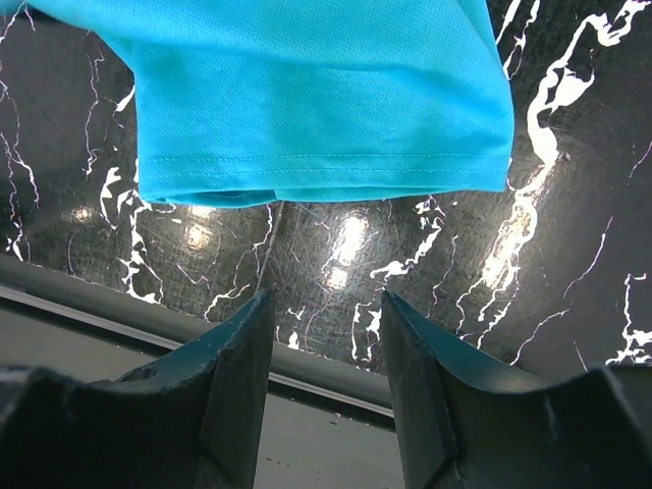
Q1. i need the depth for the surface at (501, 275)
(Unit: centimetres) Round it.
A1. 24 cm

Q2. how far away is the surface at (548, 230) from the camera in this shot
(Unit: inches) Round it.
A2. 9 in

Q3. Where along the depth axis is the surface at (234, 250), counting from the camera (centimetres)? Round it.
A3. 25 cm

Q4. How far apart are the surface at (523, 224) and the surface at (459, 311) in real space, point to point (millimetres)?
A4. 65 mm

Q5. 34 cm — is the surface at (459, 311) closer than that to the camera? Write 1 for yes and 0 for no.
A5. 1

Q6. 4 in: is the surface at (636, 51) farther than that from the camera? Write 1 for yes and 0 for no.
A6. 1

